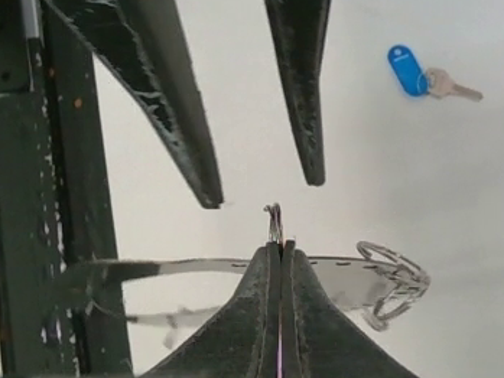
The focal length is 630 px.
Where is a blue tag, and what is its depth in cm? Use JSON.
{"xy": [402, 62], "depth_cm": 51.8}
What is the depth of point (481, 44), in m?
0.546
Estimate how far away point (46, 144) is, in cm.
45.0
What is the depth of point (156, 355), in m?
0.436
